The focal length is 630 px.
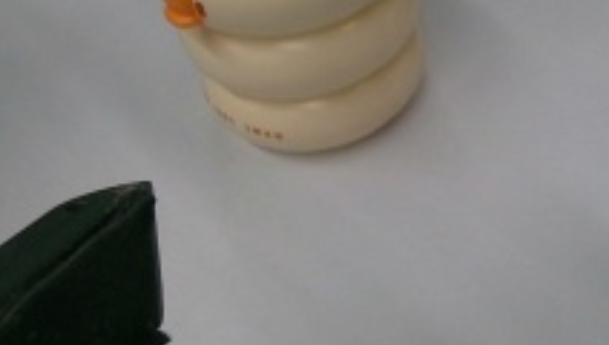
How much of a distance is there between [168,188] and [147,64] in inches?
3.51

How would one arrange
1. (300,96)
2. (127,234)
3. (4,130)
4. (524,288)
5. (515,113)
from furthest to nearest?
(4,130) → (515,113) → (300,96) → (524,288) → (127,234)

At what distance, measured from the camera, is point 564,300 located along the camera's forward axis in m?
0.215

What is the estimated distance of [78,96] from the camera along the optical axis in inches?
13.36

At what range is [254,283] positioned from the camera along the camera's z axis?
0.249 m

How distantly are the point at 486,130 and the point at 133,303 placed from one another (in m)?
0.215

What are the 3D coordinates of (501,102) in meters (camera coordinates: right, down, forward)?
(0.091, -0.033, 0.279)

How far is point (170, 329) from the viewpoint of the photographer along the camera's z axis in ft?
0.801

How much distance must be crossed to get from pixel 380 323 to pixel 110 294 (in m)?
0.160

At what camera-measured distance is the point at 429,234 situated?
0.801 feet

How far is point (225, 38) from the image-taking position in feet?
0.779

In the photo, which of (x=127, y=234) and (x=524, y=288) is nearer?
(x=127, y=234)

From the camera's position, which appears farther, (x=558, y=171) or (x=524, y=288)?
(x=558, y=171)

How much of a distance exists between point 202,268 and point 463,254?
103mm

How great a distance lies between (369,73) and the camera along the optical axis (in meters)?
0.249

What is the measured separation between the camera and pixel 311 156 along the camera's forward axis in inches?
11.10

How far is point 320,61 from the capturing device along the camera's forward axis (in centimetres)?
23.6

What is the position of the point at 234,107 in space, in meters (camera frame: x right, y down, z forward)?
(-0.028, -0.027, 0.268)

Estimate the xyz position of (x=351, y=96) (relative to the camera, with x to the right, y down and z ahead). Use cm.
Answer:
(2.0, -3.1, 25.5)

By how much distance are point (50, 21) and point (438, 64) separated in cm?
23.1

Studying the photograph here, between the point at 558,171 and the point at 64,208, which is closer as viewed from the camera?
the point at 64,208

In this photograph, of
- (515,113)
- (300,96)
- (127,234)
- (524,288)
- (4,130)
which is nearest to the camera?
(127,234)

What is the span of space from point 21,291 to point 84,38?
329 millimetres
